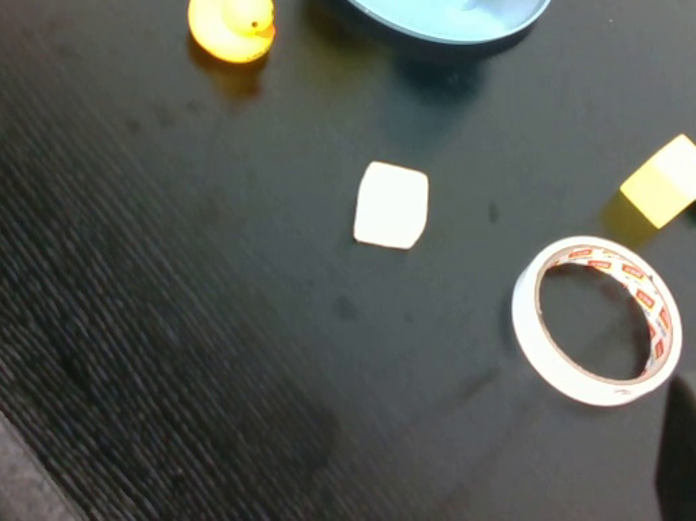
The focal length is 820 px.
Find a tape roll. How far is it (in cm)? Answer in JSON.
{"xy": [594, 253], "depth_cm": 47.8}
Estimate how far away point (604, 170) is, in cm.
54.1
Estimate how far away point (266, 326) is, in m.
0.420
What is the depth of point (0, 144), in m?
0.429
